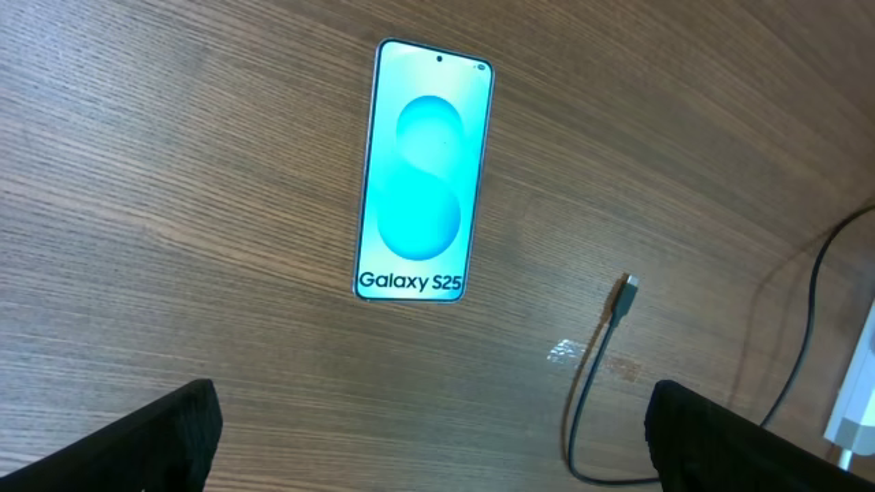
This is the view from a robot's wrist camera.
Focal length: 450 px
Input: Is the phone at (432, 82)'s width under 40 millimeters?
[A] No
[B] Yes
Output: A
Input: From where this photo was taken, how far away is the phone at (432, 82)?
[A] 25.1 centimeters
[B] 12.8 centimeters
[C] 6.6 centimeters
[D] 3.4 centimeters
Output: A
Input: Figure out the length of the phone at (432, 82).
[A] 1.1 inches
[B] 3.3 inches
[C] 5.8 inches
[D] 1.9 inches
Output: C
